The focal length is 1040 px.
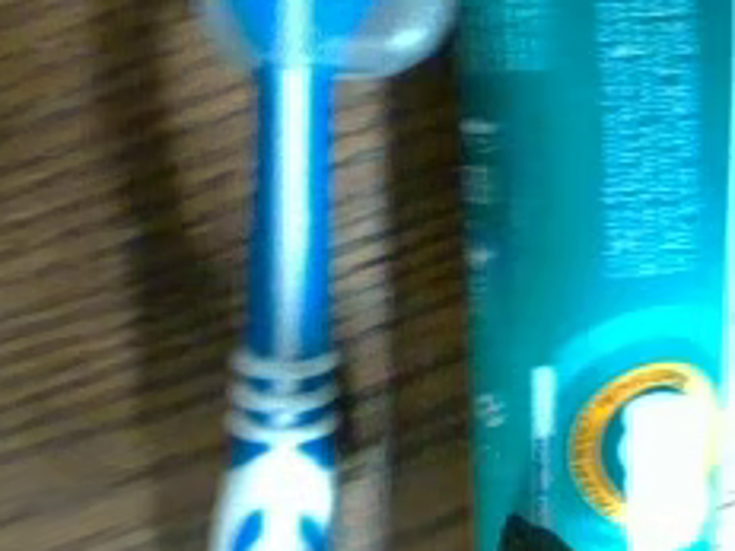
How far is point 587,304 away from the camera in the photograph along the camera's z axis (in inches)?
3.81

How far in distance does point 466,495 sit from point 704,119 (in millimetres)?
49

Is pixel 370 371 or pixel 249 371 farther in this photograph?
pixel 370 371

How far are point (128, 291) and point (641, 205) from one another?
49 mm

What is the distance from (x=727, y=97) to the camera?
0.095 metres

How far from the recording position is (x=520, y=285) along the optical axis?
0.319 ft

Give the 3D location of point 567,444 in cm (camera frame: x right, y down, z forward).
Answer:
(1.8, 1.5, 10.0)

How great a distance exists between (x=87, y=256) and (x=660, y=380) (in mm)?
55

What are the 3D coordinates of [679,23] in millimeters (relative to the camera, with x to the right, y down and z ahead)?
(26, -22, 93)

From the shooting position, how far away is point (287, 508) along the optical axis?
3.81 inches

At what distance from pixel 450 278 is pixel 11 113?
0.159 feet

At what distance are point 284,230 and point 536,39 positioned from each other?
2.7 centimetres

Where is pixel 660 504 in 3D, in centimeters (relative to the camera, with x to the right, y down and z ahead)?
(2.6, 2.1, 10.3)

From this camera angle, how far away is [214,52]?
0.327ft

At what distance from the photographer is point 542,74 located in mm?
92

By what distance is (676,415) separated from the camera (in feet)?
0.330

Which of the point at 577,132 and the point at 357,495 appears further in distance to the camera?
the point at 357,495

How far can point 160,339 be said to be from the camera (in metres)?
0.106

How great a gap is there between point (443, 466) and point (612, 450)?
24 millimetres

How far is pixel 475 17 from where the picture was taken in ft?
0.301
